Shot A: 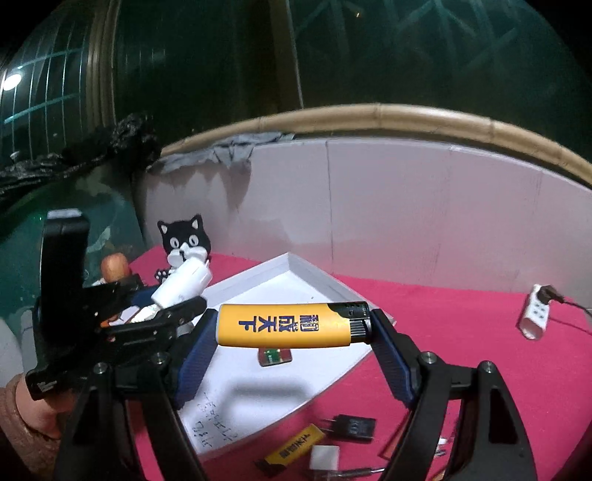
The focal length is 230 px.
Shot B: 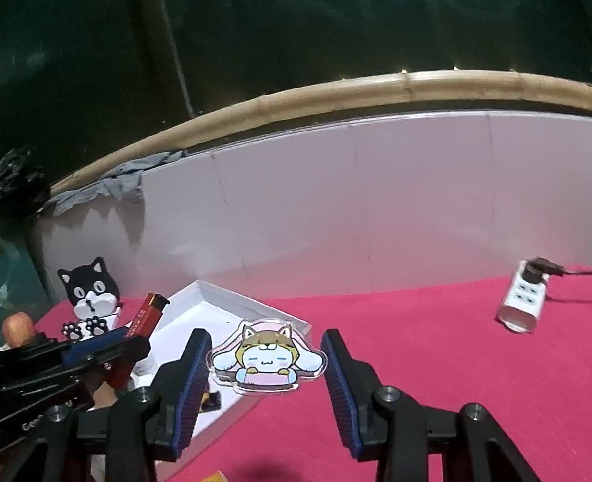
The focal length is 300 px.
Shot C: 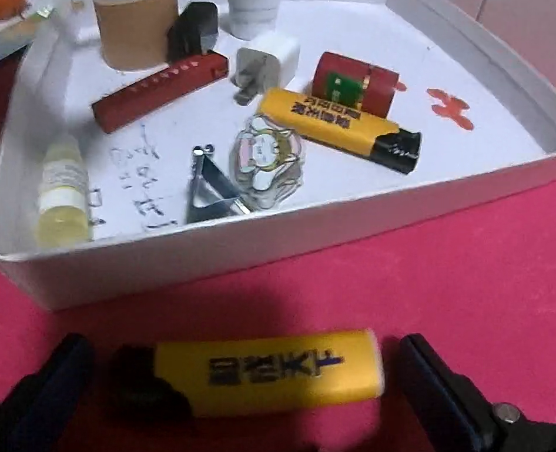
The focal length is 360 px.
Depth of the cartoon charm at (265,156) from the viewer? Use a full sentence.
The cartoon charm at (265,156) is at a depth of 0.137 m.

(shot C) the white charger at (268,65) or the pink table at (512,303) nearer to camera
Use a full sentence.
Weighing the white charger at (268,65) against the pink table at (512,303) for camera distance, the nearer is the pink table.

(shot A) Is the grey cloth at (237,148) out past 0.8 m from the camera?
No

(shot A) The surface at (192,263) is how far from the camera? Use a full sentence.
Seen from the camera, the surface at (192,263) lies at a depth of 0.200 m.

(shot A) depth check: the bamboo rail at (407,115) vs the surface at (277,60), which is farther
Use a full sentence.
Between the surface at (277,60) and the bamboo rail at (407,115), the one that lies farther from the camera is the surface at (277,60).

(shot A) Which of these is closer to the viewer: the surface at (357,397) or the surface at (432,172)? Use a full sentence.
Comparing the surface at (357,397) and the surface at (432,172), the smaller distance from the camera belongs to the surface at (357,397).

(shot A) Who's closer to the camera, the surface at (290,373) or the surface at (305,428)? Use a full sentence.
Of the surface at (290,373) and the surface at (305,428), the shallower in depth is the surface at (305,428).

